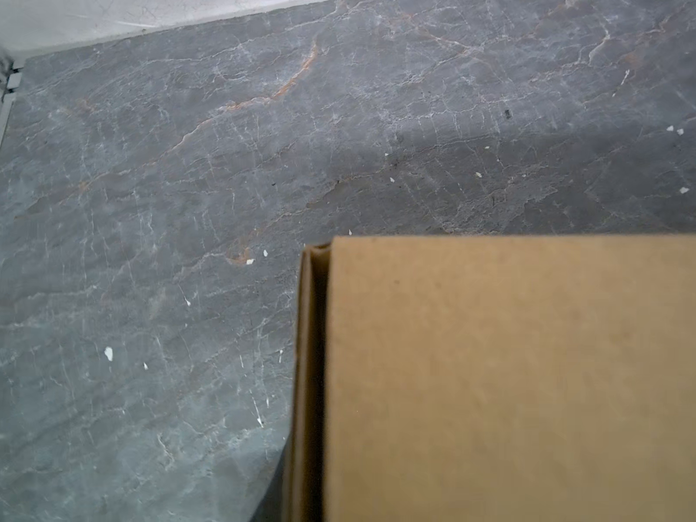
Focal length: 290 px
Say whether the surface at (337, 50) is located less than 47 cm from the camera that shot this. Yes.
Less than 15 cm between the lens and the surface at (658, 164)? No.
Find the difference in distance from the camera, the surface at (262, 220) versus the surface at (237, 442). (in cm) That's about 4.2 cm.
